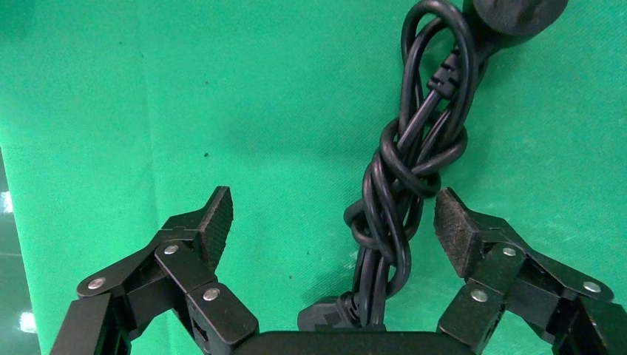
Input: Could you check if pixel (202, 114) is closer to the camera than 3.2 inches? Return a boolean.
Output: False
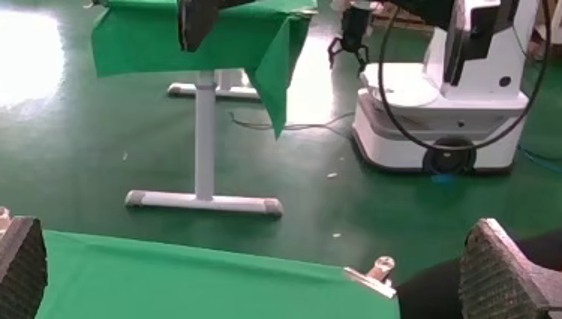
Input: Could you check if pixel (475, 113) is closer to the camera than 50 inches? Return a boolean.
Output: False
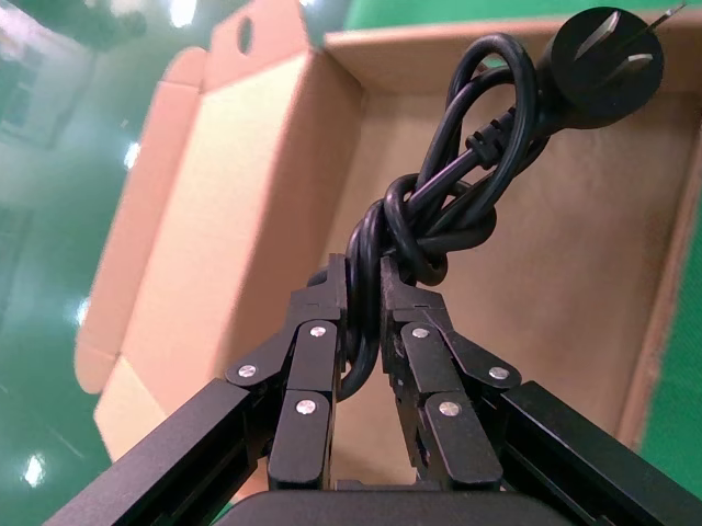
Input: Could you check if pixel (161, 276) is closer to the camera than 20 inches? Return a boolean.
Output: True
